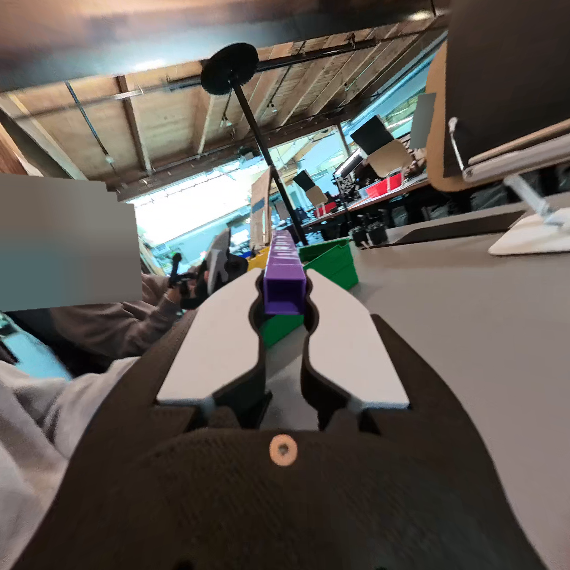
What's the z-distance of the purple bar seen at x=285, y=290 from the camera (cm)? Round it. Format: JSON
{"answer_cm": 12}
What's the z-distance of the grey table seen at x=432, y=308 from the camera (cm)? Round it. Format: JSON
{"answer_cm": 33}
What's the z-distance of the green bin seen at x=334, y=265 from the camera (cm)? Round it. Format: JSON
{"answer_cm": 50}
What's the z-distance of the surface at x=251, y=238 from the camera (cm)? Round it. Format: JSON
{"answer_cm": 157}
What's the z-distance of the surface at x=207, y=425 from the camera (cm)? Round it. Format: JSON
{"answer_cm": 6}
